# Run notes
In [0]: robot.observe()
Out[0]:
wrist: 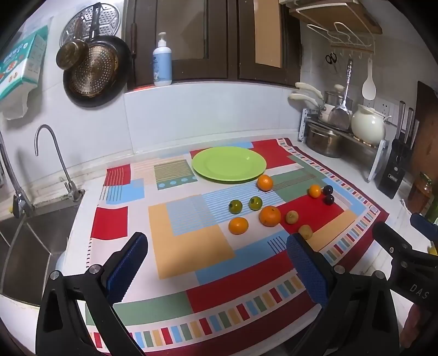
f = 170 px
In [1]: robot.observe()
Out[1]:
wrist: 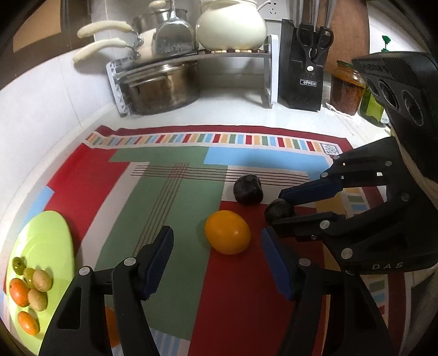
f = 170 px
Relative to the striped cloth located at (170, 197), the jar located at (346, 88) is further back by 9.4 cm.
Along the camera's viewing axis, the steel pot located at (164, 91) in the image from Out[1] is 31.8 cm out.
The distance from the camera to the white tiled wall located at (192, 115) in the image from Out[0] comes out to 50.7 cm.
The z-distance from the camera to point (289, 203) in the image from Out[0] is 35.9 cm.
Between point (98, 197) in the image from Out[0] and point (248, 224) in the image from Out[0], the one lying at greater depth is point (98, 197) in the image from Out[0].
